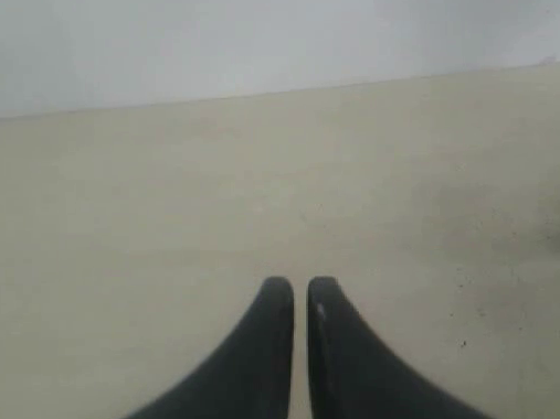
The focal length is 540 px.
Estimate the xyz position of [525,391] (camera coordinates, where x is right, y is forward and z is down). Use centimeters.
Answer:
(13.4, 29.8, 10.0)

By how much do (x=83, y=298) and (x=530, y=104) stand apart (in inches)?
19.41

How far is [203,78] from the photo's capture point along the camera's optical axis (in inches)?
27.28

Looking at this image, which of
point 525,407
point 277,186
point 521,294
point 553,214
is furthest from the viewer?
point 277,186

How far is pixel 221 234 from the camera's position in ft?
1.495

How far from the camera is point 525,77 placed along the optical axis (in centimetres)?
65.1

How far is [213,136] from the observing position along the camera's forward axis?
61.3cm

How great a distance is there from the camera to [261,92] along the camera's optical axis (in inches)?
27.78

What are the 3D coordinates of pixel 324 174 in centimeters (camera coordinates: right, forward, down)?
(4.2, 51.5, -3.3)

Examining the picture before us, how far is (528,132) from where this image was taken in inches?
21.14

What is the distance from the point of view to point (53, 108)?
718 millimetres

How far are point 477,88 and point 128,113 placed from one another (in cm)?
43.2

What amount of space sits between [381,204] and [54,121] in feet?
1.471

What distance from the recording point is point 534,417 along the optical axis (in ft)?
0.938

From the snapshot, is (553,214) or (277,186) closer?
(553,214)

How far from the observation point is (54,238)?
1.572 feet

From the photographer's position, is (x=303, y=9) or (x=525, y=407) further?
(x=303, y=9)

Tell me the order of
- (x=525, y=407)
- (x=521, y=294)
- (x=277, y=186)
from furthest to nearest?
1. (x=277, y=186)
2. (x=521, y=294)
3. (x=525, y=407)

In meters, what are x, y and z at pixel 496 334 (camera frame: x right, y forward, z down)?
(0.133, 0.333, 0.077)

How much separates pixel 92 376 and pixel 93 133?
1.237 ft

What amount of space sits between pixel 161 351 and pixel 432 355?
0.170m

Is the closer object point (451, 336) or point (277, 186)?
point (451, 336)

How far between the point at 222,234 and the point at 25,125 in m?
0.381
